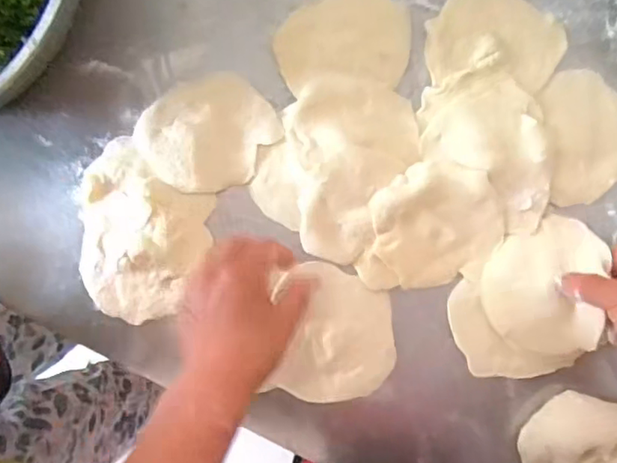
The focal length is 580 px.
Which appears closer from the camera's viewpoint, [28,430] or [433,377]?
[433,377]

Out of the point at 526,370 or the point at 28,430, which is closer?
the point at 526,370

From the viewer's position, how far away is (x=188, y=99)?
0.492m

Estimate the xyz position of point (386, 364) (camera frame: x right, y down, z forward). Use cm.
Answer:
(6.4, 10.9, 47.3)

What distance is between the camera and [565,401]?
0.441 meters

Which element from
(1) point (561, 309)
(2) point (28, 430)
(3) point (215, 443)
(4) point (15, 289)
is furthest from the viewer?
(2) point (28, 430)

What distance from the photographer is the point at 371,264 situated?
47.6cm

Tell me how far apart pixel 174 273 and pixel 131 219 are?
0.057 m

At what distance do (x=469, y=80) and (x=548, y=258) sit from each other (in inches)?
6.17

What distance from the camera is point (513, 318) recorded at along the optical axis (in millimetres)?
456

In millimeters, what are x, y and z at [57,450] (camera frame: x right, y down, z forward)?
(-291, 254, 670)

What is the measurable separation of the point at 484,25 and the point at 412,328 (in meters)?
0.255

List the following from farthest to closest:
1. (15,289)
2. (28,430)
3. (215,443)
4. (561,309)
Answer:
(28,430) → (15,289) → (561,309) → (215,443)

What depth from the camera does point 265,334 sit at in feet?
1.272

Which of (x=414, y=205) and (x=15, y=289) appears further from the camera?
(x=15, y=289)

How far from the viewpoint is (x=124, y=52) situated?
0.500 m

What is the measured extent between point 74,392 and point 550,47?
0.691 meters

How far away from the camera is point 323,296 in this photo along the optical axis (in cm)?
47.3

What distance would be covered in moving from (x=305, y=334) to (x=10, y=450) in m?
0.359

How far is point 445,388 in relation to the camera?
47.1cm

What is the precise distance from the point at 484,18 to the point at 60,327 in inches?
17.56

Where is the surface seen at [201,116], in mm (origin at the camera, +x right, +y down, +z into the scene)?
(-90, -97, 486)

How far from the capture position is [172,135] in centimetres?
48.6
